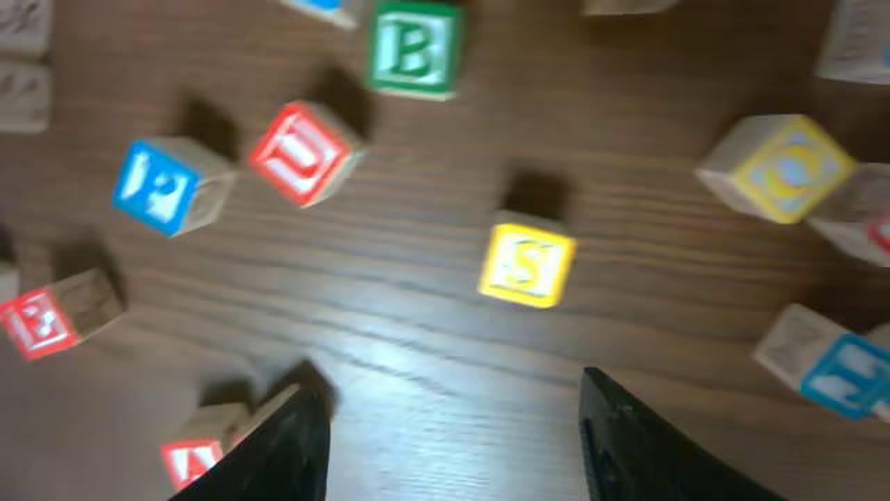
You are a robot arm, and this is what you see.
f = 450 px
How far apart are the jaw tips and the blue-edged block at pixel [844, 383] (centimetres)?
Around 18.2 cm, I'd say.
Please report the distance between the fingertips and the yellow cube at pixel [533, 245]. (in centimetres)
It's 9.5 cm.
